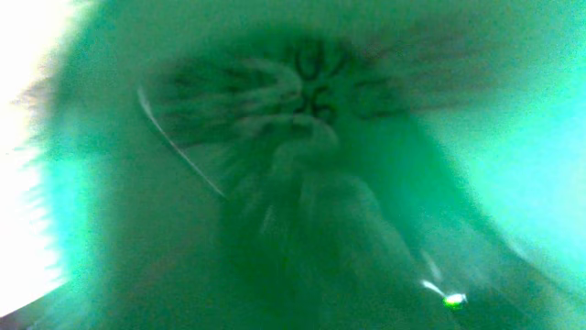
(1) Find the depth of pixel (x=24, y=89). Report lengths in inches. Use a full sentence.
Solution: The distance between the lens and pixel (x=24, y=89) is 4.7 inches.
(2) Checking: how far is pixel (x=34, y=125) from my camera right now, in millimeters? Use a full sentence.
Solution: The camera is separated from pixel (x=34, y=125) by 125 millimeters.
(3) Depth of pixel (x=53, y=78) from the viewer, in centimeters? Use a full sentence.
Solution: In this image, the depth of pixel (x=53, y=78) is roughly 12.1 centimeters.
